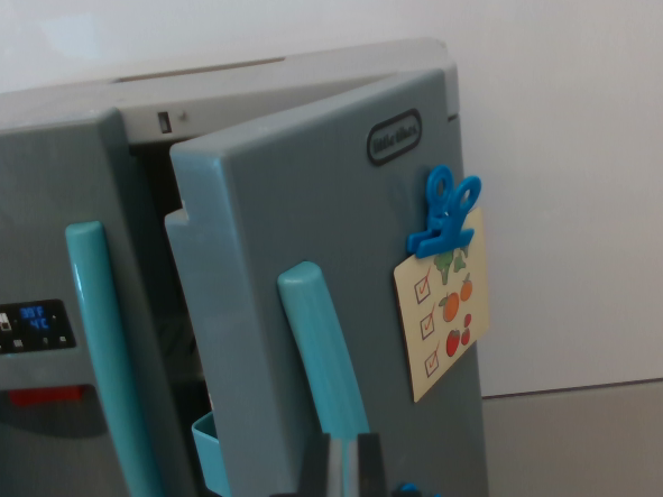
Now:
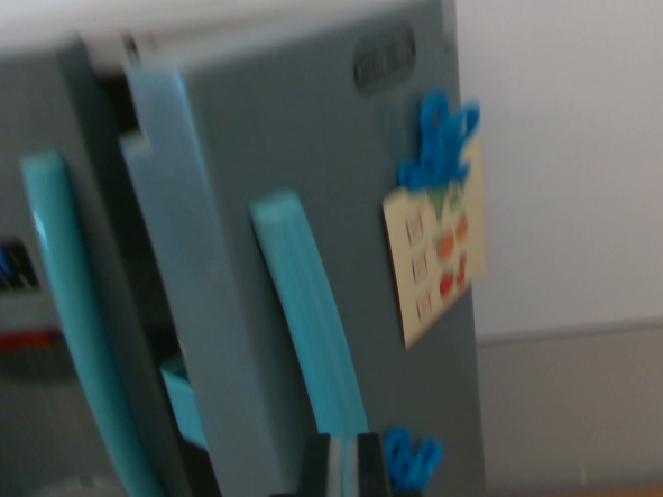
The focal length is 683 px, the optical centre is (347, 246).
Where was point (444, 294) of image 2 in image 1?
[451, 353]
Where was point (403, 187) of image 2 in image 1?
[411, 255]
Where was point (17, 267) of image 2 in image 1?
[55, 326]
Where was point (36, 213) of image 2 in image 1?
[77, 277]
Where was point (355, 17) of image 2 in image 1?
[368, 105]
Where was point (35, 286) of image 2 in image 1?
[72, 344]
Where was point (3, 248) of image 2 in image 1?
[44, 308]
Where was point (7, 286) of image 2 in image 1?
[44, 344]
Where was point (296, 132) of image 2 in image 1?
[317, 209]
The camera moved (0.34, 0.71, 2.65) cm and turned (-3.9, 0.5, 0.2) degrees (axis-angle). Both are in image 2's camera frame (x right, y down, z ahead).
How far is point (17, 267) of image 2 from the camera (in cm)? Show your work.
Same point in image 1: (55, 326)
Lens distortion: small
With the camera's turn undone = (55, 326) rotated by (3.9, -0.5, -0.2) degrees = (50, 280)
Parallax in x = 50 − 17 = 33 px
Pixels from centre = 50 − 347 = -297 px
Depth = (focal length × move right − pixels from centre × move ahead) ÷ parallax = (683 × 0.34 − (-297) × 2.65) ÷ 33 = (232.22 − (-787.05)) ÷ 33 = 1019.27 ÷ 33 = 30.9 cm
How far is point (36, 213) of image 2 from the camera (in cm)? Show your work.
Same point in image 1: (77, 277)
Lens distortion: small
With the camera's turn undone = (77, 277) rotated by (3.9, -0.5, -0.2) degrees = (70, 231)
Parallax in x = 70 − 36 = 34 px
Pixels from centre = 70 − 347 = -277 px
Depth = (focal length × move right − pixels from centre × move ahead) ÷ parallax = (683 × 0.34 − (-277) × 2.65) ÷ 34 = (232.22 − (-734.05)) ÷ 34 = 966.27 ÷ 34 = 28.4 cm
